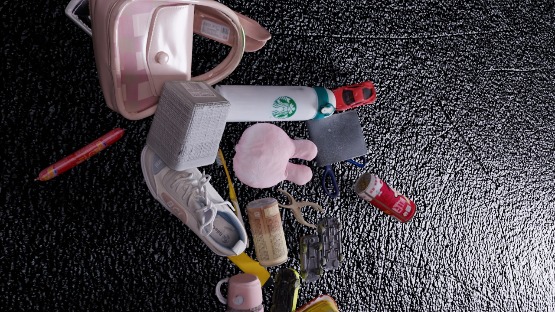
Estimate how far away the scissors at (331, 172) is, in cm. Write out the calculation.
Opposite edges: (294, 138), (365, 158)
True size across the line of sight ≈ 15.0 cm
Size in the image = √((365 − 294)² + (158 − 138)²) = 74 px
Focal length ≈ 400 px
Depth = focal length × true size ÷ size in the image = 400 × 15.0 ÷ 74 = 81.1 cm
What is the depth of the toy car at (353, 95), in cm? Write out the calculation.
Opposite edges: (335, 100), (375, 91)
True size across the line of sight ≈ 8.4 cm
Size in the image = √((375 − 335)² + (100 − 91)²) = 41 px
Depth = focal length × true size ÷ size in the image = 400 × 8.4 ÷ 41 = 82.0 cm
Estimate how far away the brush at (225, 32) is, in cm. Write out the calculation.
Opposite edges: (194, 10), (270, 38)
True size across the line of sight ≈ 14.1 cm
Size in the image = √((270 − 194)² + (38 − 10)²) = 81 px
Depth = focal length × true size ÷ size in the image = 400 × 14.1 ÷ 81 = 69.6 cm
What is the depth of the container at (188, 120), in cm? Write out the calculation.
Opposite edges: (203, 81), (173, 169)
True size across the line of sight ≈ 14.7 cm
Size in the image = √((203 − 173)² + (169 − 81)²) = 93 px
Depth = focal length × true size ÷ size in the image = 400 × 14.7 ÷ 93 = 63.2 cm
